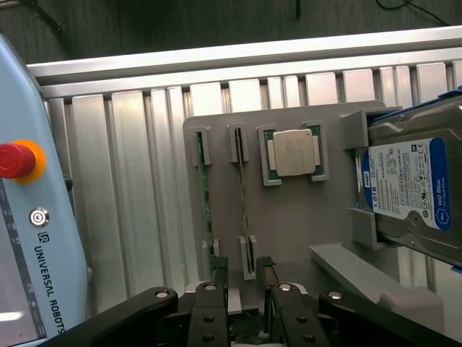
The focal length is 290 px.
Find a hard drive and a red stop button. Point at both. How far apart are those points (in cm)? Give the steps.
Hard drive: pixel (409, 168), depth: about 20.4 cm
Red stop button: pixel (18, 162), depth: about 22.2 cm
Offset in the image plane: about 29.7 cm
Depth offset = 22.2 - 20.4 = 1.8 cm
Distance = sqrt(offset in the image plane^2 + depth offset^2) = sqrt(29.7^2 + 1.8^2) = 29.8 cm
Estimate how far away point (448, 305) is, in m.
0.304
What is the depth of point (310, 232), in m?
0.289
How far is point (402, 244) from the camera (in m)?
0.223
